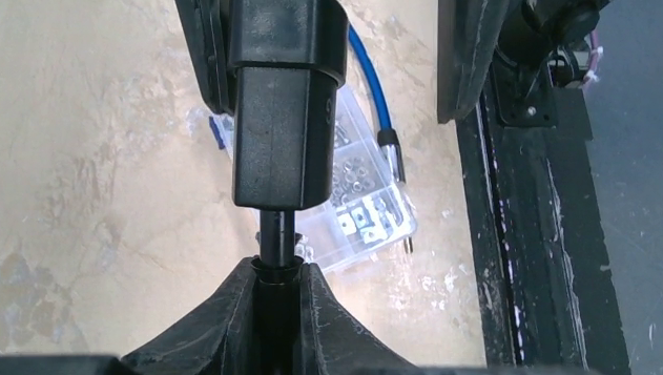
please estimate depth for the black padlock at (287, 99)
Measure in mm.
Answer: It's 98 mm away.
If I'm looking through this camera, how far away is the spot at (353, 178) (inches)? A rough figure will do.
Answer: Its depth is about 17 in.
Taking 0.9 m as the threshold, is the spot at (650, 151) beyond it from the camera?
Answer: no
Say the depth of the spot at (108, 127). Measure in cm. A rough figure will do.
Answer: Estimated at 44 cm.
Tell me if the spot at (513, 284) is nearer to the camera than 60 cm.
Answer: yes
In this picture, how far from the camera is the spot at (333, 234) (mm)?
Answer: The camera is 413 mm from the spot at (333, 234).
